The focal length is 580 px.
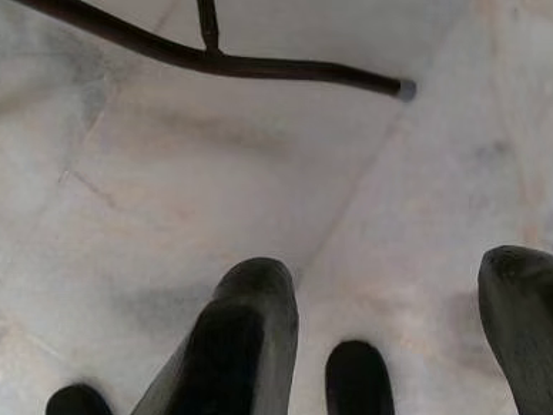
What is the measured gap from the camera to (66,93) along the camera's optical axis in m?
0.749

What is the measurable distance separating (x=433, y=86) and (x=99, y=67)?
0.417m

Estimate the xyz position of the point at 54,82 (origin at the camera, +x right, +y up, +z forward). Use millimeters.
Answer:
(-277, 158, 755)

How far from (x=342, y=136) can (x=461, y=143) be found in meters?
0.140

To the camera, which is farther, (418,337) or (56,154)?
(56,154)

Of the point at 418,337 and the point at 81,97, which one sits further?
the point at 81,97

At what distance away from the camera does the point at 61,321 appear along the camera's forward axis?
0.698 meters

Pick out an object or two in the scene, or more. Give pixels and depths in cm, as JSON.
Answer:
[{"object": "table legs", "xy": [89, 17], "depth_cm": 48.1}]

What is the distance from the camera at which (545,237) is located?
2.063 feet

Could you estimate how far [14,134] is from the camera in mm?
752

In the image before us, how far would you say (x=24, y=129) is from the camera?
75.1 centimetres

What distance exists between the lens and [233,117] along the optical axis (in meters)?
0.707

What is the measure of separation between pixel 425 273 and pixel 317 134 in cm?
20.6

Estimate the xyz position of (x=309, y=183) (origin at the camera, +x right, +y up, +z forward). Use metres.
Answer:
(0.040, 0.028, 0.679)

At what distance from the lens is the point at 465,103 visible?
66.7 centimetres

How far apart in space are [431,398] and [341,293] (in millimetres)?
152

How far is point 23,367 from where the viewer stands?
2.286ft
